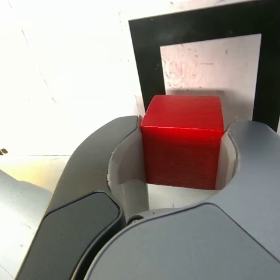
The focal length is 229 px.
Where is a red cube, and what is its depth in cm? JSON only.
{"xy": [182, 141], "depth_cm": 11.1}
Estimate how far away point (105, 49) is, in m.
0.158
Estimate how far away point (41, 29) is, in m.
0.159
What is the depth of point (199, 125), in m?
0.110
